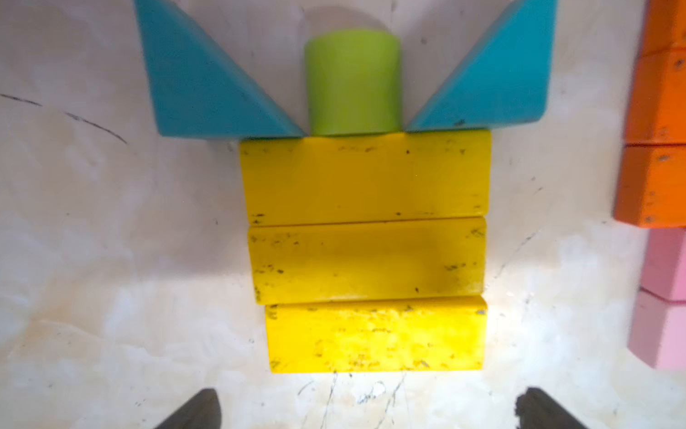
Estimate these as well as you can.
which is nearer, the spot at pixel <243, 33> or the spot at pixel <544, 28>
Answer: That's the spot at pixel <544, 28>.
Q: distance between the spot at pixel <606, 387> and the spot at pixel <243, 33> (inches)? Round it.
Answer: 9 in
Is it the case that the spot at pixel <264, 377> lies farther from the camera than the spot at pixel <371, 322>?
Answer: Yes.
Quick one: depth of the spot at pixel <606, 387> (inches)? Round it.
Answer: Somewhere near 5 in.
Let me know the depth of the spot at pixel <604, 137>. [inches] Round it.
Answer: The spot at pixel <604, 137> sits about 5 in away.
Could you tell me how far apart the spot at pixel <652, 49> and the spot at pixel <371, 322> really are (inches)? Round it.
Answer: approx 6 in
